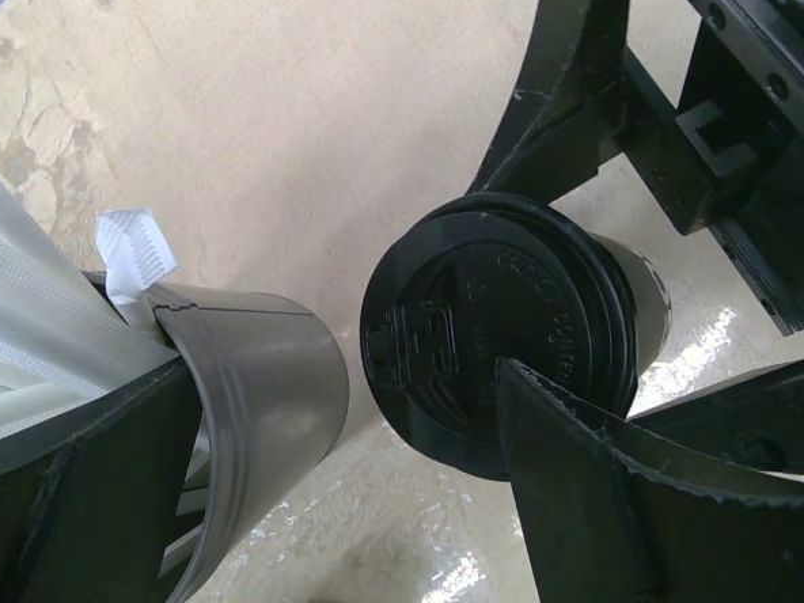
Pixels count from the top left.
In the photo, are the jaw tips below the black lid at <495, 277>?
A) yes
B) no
A
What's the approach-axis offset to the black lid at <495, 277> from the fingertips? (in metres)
0.022 metres
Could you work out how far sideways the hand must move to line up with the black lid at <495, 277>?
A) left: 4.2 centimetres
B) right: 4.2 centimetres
B
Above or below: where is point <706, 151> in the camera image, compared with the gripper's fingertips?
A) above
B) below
A
